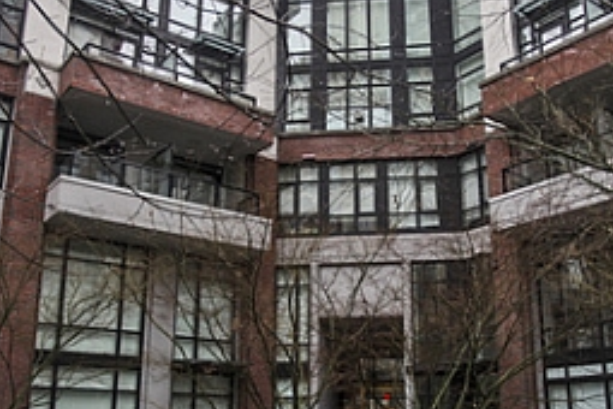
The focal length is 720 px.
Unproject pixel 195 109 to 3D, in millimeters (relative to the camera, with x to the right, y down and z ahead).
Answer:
(-3220, -2759, 21393)

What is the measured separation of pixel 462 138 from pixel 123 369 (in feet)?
40.8

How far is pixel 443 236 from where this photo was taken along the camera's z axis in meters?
22.0

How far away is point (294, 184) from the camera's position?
79.4 feet

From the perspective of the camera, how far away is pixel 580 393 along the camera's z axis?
59.0 feet

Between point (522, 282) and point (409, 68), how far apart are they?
40.9 ft

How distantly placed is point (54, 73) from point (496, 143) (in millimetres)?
12602

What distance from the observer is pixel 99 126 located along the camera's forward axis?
2205 cm

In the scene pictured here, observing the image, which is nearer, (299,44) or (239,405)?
(239,405)

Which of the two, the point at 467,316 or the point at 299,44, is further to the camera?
the point at 299,44

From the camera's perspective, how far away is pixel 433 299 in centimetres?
1711

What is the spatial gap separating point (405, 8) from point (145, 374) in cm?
1528

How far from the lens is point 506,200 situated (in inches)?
749

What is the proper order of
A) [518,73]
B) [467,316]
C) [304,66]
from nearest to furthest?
1. [467,316]
2. [518,73]
3. [304,66]

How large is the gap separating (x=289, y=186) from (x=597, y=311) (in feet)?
40.5

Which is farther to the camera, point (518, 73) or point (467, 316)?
point (518, 73)

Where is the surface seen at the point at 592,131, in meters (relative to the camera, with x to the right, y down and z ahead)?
(3.50, -0.89, 8.74)

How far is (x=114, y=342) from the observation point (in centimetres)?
1954

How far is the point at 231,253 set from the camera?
2002 cm

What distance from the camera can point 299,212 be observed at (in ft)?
76.5

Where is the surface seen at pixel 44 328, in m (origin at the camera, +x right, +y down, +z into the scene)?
(-6.68, 3.19, 18.43)

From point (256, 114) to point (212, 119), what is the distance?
55.4ft

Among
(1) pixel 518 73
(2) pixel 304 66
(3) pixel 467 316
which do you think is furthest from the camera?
(2) pixel 304 66
